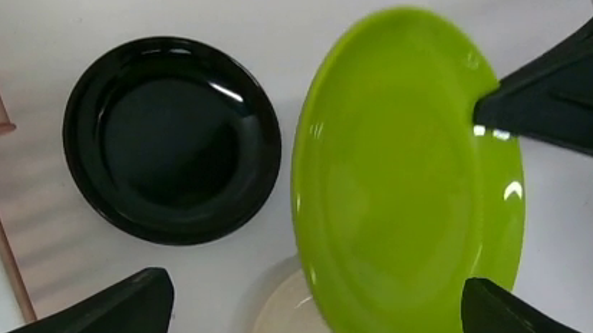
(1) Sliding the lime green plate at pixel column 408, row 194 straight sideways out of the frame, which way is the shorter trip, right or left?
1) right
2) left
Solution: 1
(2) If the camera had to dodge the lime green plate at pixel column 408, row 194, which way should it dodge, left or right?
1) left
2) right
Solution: 1
